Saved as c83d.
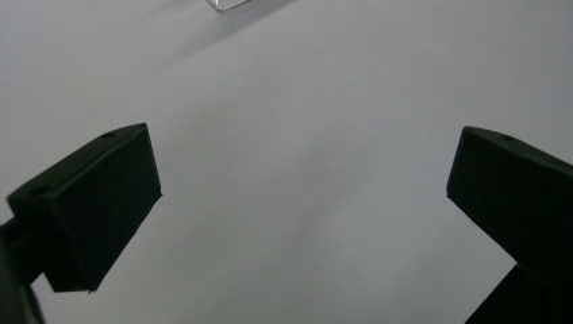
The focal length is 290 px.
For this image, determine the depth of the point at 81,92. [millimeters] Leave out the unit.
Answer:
222
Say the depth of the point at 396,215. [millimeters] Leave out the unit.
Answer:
190
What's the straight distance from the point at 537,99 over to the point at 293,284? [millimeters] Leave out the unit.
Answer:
239
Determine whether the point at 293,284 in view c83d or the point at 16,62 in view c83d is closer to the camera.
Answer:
point at 293,284 in view c83d
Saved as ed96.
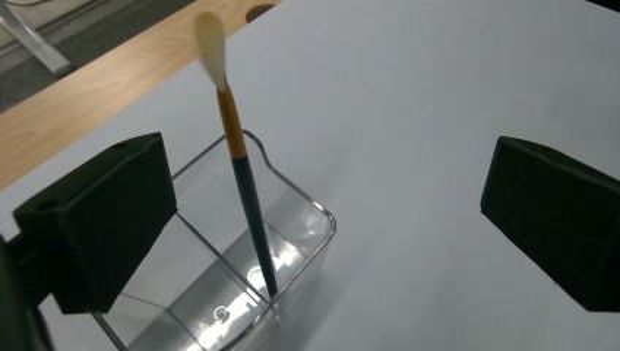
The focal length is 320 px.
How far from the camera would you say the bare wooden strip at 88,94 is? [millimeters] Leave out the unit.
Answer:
300
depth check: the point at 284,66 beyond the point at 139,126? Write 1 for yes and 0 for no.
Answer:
1
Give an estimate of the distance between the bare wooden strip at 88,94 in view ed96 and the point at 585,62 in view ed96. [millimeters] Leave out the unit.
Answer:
490
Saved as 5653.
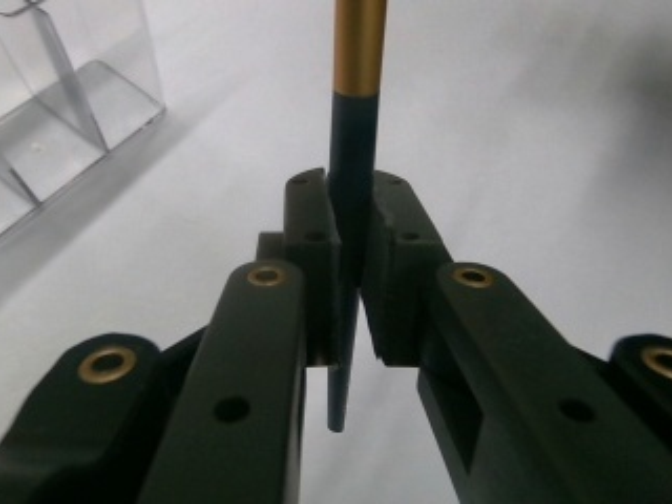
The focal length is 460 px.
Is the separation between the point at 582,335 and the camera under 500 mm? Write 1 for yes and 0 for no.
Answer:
1
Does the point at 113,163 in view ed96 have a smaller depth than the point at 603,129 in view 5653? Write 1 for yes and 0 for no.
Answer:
1
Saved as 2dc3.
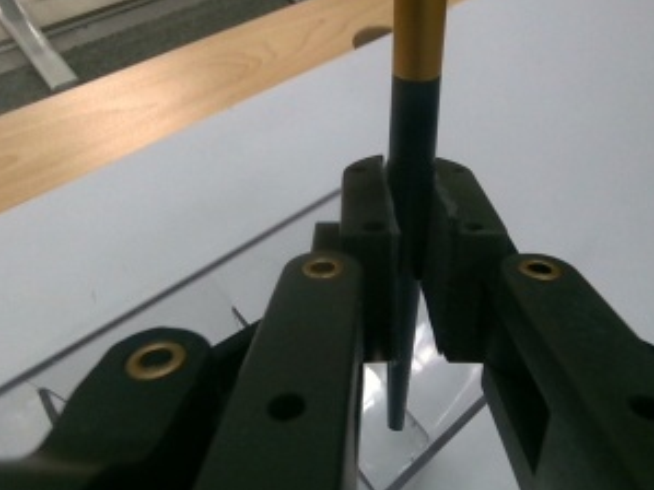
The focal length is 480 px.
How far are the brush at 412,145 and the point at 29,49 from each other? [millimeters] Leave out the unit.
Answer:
1572
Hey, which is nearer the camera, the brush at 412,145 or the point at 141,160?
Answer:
brush at 412,145
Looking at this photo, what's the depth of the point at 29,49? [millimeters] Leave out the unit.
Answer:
1347
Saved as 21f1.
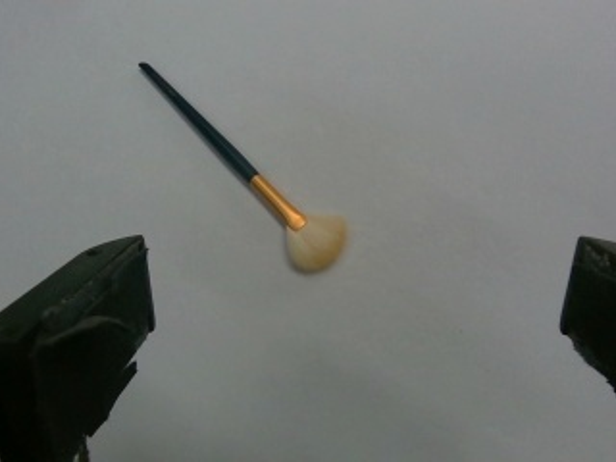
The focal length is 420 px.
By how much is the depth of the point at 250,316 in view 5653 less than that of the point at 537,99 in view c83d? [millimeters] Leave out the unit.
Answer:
163
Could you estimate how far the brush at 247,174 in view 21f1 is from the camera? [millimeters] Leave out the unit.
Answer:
209
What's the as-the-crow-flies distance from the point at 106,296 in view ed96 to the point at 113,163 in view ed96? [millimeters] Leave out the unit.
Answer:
28
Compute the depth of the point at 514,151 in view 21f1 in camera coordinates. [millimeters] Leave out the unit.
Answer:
215
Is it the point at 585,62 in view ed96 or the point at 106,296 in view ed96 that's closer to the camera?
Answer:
point at 106,296 in view ed96
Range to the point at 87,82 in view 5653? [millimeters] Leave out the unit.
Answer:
188
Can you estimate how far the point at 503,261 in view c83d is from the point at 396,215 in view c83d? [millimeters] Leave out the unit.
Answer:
69
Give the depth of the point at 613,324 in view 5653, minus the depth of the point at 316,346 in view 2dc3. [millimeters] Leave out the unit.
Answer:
166
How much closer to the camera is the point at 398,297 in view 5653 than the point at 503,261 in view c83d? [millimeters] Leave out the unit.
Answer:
92
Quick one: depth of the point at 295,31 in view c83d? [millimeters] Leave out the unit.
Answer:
257
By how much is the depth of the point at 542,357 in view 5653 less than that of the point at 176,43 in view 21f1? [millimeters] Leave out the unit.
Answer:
193
